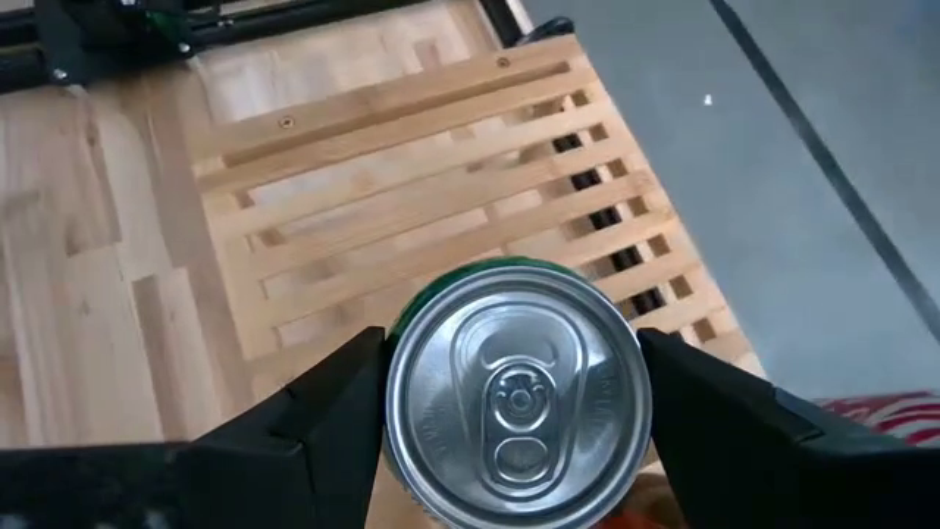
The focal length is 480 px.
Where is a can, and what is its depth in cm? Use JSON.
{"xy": [520, 403], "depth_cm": 9.5}
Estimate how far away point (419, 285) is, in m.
0.258
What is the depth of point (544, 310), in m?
0.100
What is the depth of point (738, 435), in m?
0.070
